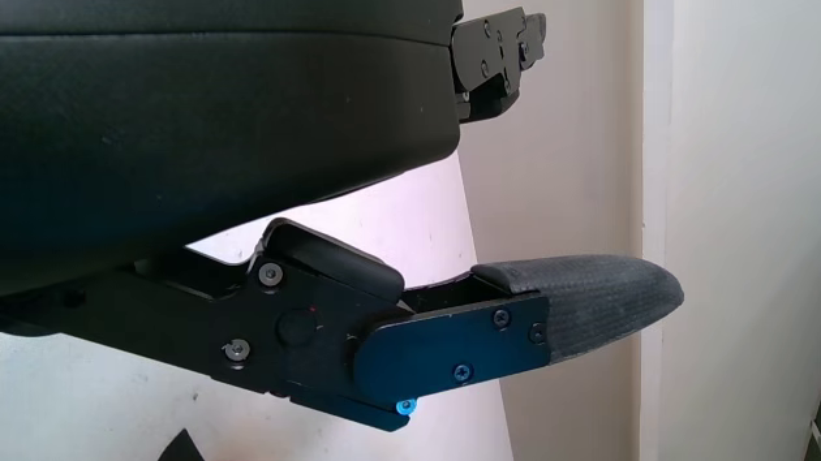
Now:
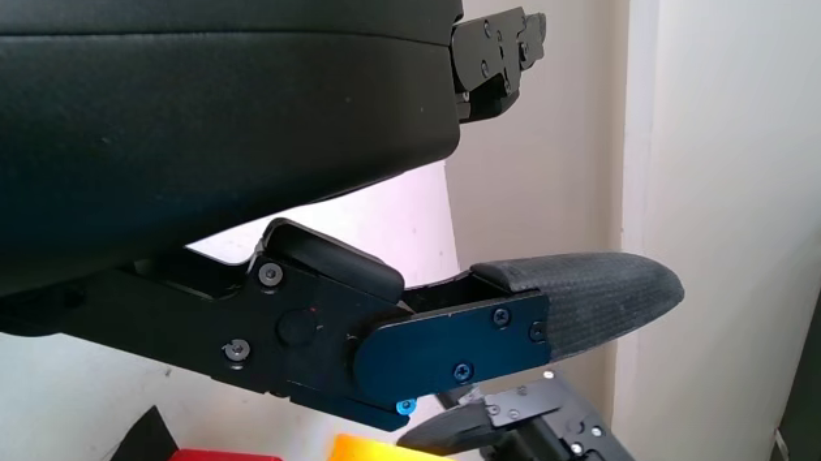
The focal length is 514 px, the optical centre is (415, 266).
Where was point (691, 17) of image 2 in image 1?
[706, 8]
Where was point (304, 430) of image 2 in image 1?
[328, 440]
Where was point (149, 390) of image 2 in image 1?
[179, 414]
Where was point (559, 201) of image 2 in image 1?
[578, 199]
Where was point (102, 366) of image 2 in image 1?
[135, 395]
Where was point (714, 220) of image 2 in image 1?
[738, 213]
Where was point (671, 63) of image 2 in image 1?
[687, 56]
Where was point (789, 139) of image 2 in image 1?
[814, 128]
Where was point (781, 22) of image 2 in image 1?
[801, 8]
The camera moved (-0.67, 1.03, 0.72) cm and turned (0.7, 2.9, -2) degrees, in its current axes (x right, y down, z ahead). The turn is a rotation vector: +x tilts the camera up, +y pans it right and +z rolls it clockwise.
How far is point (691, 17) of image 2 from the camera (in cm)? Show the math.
Match in image 1: (706, 8)
Lens distortion: small
With the camera's turn undone = (706, 8) rotated by (-0.7, -2.9, 2) degrees = (679, 32)
Disparity in y = 32 − 17 = 15 px
Pixels from centre = 32 − 266 = -234 px
Depth = (focal length × move down − pixels from centre × move ahead) / disparity = (514 × 1.03 − (-234) × 0.72) / 15 = (529.42 − (-168.48)) / 15 = 697.9 / 15 = 46.5 cm
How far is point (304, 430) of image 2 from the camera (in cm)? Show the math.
Match in image 1: (328, 440)
Lens distortion: small
With the camera's turn undone = (328, 440) rotated by (-0.7, -2.9, 2) degrees = (294, 445)
Disparity in y = 445 − 430 = 15 px
Pixels from centre = 445 − 266 = 179 px
Depth = (focal length × move down − pixels from centre × move ahead) / disparity = (514 × 1.03 − 179 × 0.72) / 15 = (529.42 − 128.88) / 15 = 400.54 / 15 = 26.7 cm
